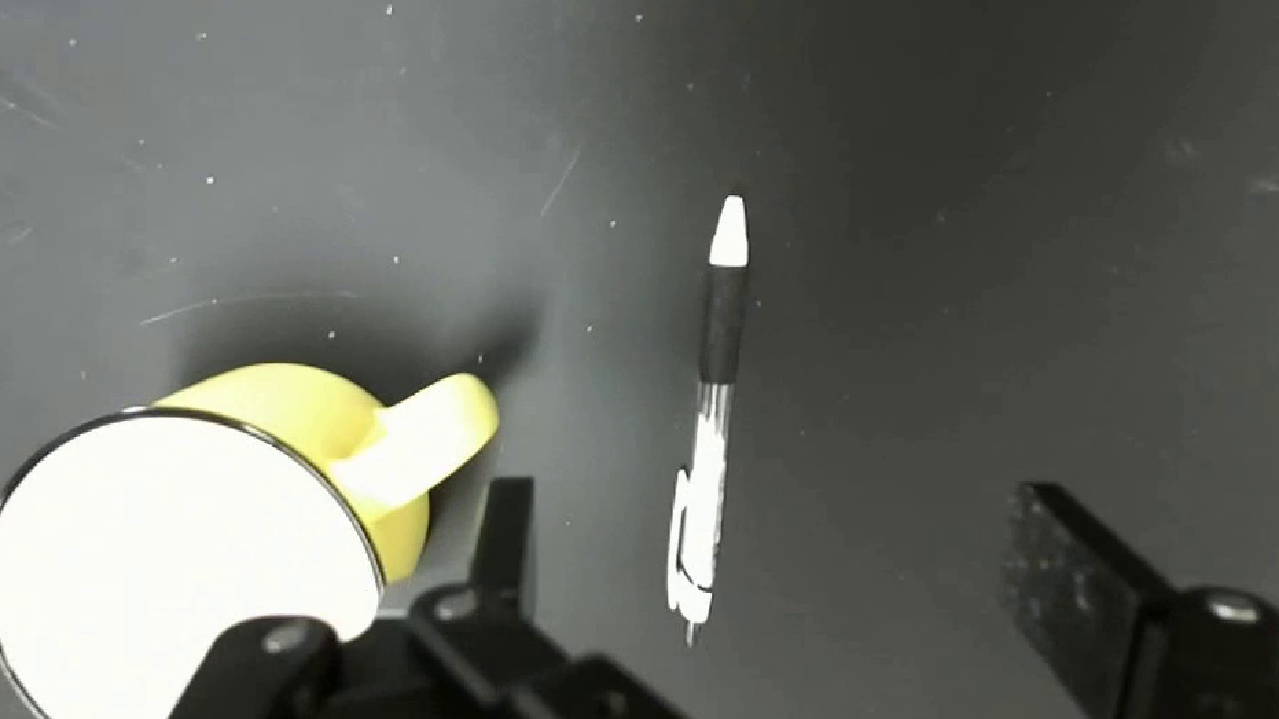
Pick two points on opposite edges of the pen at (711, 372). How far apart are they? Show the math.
True size ≈ 13.6 cm
Edge pixels: (685, 622), (731, 196)
Apparent size = √((731 − 685)² + (622 − 196)²) = 428 px
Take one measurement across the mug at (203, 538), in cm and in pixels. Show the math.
True size ≈ 13.1 cm
Edge pixels: (0, 660), (474, 377)
Apparent size = √((474 − 0)² + (660 − 377)²) = 552 px
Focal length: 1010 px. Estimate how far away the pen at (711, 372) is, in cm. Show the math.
Depth = focal length × true size / apparent size = 1010 × 13.6 / 428 = 32.1 cm
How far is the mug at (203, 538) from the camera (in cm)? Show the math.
Depth = focal length × true size / apparent size = 1010 × 13.1 / 552 = 24.0 cm
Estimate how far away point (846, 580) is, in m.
0.323
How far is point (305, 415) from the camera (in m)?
0.253
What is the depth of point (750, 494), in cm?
31.6
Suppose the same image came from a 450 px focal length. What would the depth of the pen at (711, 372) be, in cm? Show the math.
Depth = focal length × true size / apparent size = 450 × 13.6 / 428 = 14.3 cm
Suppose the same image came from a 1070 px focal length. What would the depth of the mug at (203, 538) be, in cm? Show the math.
Depth = focal length × true size / apparent size = 1070 × 13.1 / 552 = 25.4 cm
